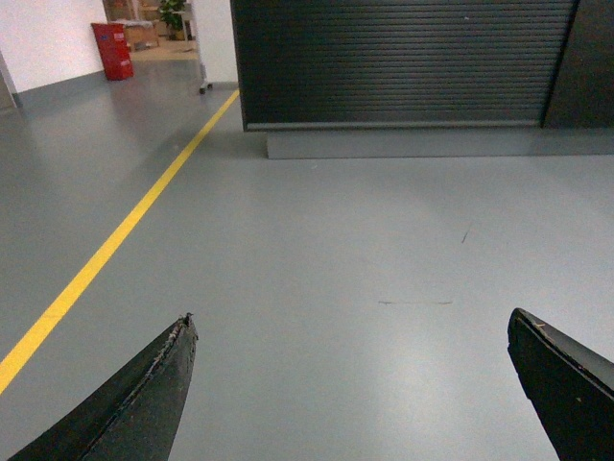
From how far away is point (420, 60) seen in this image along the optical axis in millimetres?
1567

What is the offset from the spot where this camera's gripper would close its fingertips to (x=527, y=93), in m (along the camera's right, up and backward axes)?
(0.892, 0.645, -1.536)

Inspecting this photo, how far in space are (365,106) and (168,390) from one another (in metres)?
1.703

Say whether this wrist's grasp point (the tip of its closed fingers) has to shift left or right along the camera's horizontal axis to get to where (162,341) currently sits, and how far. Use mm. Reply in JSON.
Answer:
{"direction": "left", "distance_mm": 43}

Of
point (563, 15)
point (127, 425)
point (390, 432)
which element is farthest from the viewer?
point (563, 15)

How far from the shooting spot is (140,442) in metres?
0.075

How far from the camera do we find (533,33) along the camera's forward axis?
1.521 meters

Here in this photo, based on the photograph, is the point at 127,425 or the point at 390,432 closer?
the point at 127,425

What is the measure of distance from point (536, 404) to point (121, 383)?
9.1 centimetres

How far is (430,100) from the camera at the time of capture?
1.647 m

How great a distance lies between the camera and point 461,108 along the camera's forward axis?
1.662 m

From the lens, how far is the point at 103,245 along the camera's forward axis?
4.046ft

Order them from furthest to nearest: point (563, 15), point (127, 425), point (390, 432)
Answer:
point (563, 15)
point (390, 432)
point (127, 425)

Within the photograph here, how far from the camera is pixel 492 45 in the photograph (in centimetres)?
154.2

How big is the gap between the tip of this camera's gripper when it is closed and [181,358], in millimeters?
42

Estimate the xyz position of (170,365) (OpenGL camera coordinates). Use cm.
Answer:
(-3.2, -2.8, -8.4)

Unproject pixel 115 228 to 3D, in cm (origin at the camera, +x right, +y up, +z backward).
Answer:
(-69.0, 3.8, -132.0)

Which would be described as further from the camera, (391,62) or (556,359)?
(391,62)

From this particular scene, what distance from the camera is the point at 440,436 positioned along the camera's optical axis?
2.253ft

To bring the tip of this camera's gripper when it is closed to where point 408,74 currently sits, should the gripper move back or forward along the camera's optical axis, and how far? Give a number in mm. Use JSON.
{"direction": "forward", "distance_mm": 1494}

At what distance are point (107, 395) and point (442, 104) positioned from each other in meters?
1.794

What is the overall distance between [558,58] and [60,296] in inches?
77.84

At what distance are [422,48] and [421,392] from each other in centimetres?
134.7

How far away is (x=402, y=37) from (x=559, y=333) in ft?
5.527

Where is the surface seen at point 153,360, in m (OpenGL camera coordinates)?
(-0.034, -0.026, -0.081)

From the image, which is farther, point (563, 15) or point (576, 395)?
point (563, 15)

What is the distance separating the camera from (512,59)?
5.145 ft
